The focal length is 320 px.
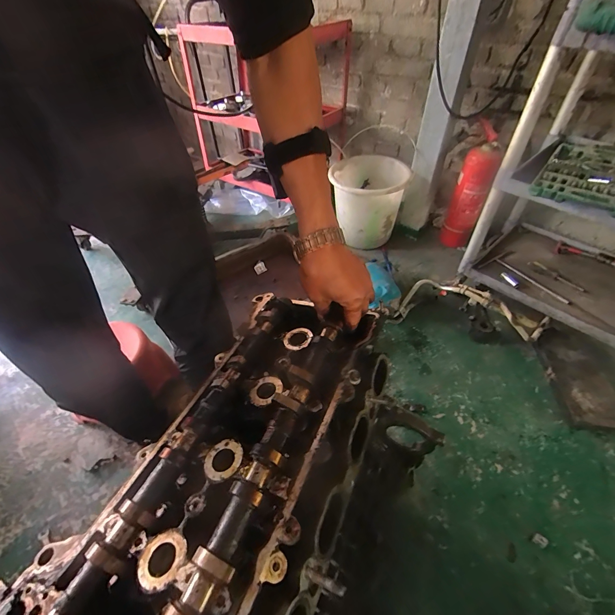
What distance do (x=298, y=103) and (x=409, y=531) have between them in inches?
34.02

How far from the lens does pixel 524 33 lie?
99.7 cm

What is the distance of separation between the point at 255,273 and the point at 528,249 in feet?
3.47

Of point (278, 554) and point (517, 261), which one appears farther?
point (517, 261)

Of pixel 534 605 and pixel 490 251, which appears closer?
pixel 534 605

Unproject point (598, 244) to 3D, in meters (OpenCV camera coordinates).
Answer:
(1.121, -0.244, 1.215)

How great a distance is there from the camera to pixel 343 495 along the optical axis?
0.32 m

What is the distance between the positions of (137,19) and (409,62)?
1188 millimetres

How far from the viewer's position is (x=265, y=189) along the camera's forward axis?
5.565 ft

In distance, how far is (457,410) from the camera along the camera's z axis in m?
0.90

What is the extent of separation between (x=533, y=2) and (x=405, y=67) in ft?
1.33

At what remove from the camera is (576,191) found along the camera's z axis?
0.81 m

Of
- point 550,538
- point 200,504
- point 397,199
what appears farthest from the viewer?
point 397,199

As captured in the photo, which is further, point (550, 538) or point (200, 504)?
point (550, 538)

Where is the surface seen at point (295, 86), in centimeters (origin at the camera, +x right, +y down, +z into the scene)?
(-1.1, -21.8, 31.2)

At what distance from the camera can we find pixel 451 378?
0.97m

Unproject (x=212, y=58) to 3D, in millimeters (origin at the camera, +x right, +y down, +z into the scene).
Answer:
(-528, -1384, 1751)

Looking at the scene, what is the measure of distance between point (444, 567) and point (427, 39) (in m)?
1.58

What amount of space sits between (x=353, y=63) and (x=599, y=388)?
1464 millimetres

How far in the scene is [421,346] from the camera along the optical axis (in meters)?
1.06

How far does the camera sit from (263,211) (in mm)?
1636

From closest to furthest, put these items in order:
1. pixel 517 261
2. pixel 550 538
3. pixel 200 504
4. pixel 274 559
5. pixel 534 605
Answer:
1. pixel 274 559
2. pixel 200 504
3. pixel 534 605
4. pixel 550 538
5. pixel 517 261

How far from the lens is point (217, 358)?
440mm
